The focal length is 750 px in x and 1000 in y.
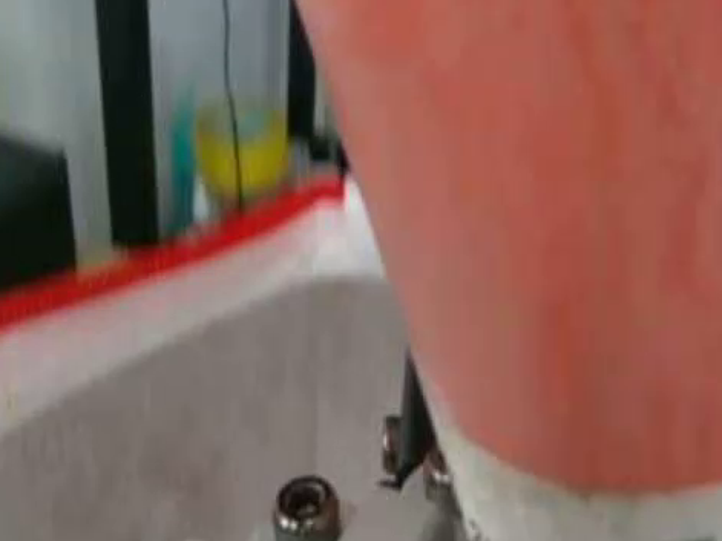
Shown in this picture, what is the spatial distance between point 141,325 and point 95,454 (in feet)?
0.110

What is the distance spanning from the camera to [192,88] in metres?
1.056

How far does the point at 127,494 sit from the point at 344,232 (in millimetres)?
94

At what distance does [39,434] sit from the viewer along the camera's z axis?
22.1 centimetres

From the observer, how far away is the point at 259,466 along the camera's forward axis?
284mm

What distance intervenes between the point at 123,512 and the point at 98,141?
770mm

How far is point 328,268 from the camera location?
0.258 m

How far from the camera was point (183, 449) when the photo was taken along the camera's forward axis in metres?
0.260

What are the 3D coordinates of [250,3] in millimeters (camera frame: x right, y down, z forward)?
(-163, -302, 1171)

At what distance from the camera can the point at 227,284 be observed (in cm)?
24.2

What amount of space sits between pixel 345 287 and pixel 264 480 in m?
0.069

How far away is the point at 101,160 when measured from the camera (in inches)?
38.19

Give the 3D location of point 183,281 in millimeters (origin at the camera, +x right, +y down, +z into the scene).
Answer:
(-52, 3, 232)

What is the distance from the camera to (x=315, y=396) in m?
0.280

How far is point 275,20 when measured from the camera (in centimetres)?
127.6

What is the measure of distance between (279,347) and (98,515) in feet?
0.225

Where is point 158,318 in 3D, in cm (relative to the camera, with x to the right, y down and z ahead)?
(-6.0, 1.1, 23.4)
